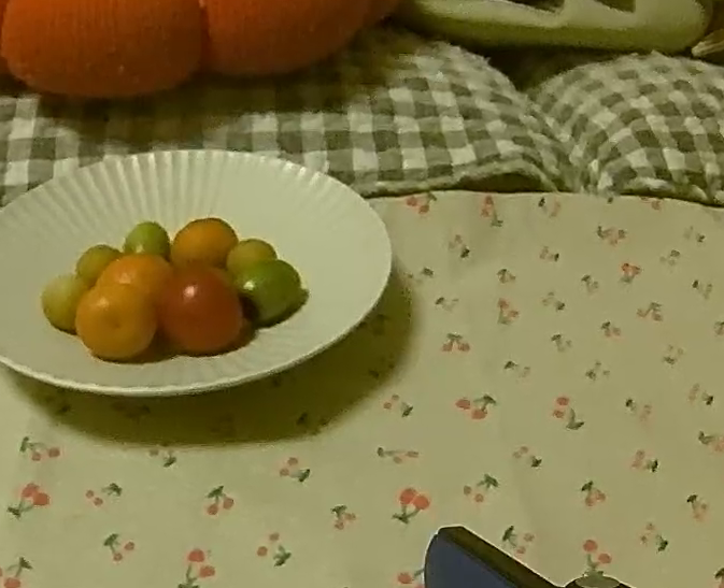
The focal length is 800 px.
[request] Please report the distance between the lens and point x=209, y=205.
[A] 254 mm
[B] 449 mm
[reply] B
[request] Check whether point x=511, y=187 lies at a greater depth than point x=396, y=46.
[A] Yes
[B] No
[reply] B
[request] Let me know whether point x=323, y=333 is farther from the camera than 700 mm.
[A] Yes
[B] No
[reply] B
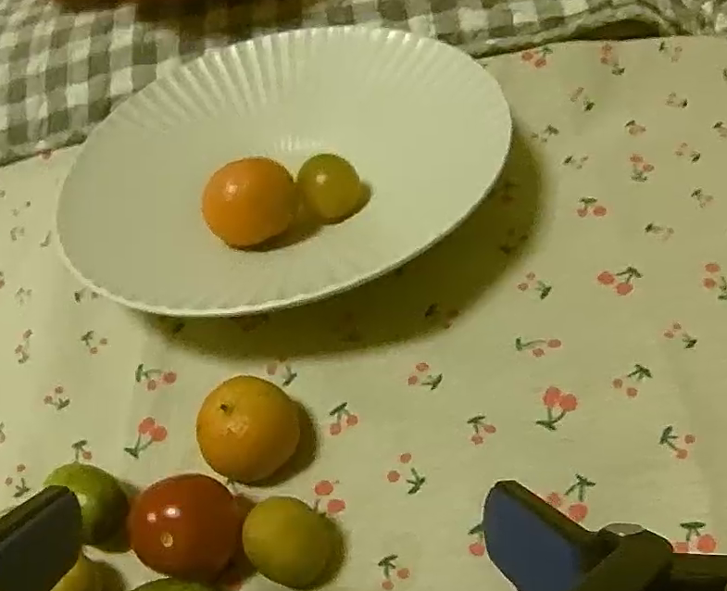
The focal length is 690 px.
[request] Please report the distance between the lens and point x=106, y=248.
[A] 469 mm
[B] 286 mm
[C] 769 mm
[D] 175 mm
[reply] B
[request] Check whether point x=662, y=393 lies at a greater depth than point x=355, y=49.
[A] No
[B] Yes
[reply] A
[request] Let me know whether point x=28, y=106 is farther from the camera than 850 mm.
[A] No
[B] Yes
[reply] A
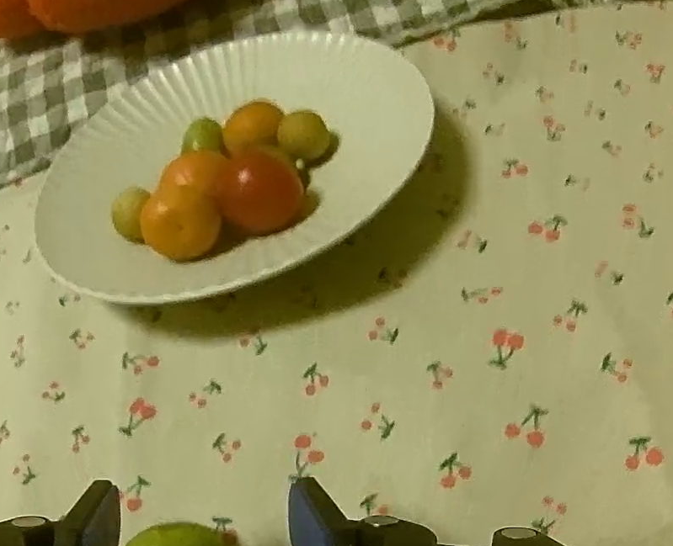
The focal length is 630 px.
[request] Please report the distance between the lens and point x=400, y=38.
[A] 128 mm
[B] 219 mm
[C] 644 mm
[D] 376 mm
[reply] D
[request] Check whether point x=228, y=47 lies at a greater depth than point x=344, y=538.
[A] No
[B] Yes
[reply] B
[request] Let me know whether point x=408, y=344 is farther from the camera than 130 mm.
[A] Yes
[B] No
[reply] A
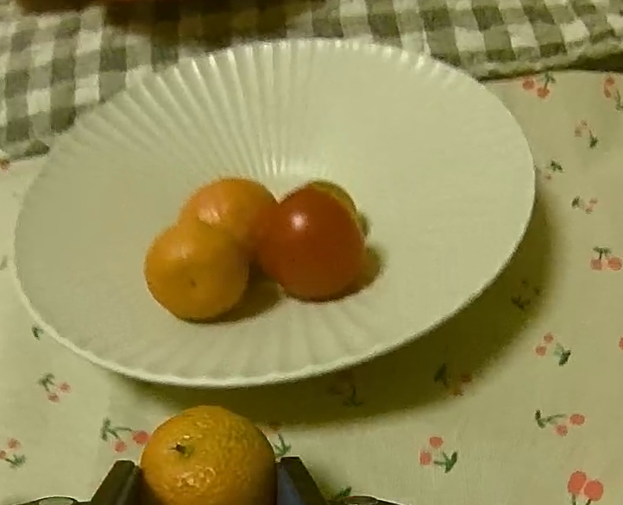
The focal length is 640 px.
[request] Please report the distance between the lens and point x=493, y=501.
[A] 182 mm
[B] 310 mm
[reply] A
[request] Check whether point x=399, y=386 lies at a greater depth than point x=551, y=241.
[A] Yes
[B] No
[reply] B
[request] Let me know whether point x=175, y=271 is farther from the camera than 510 mm.
[A] Yes
[B] No
[reply] B
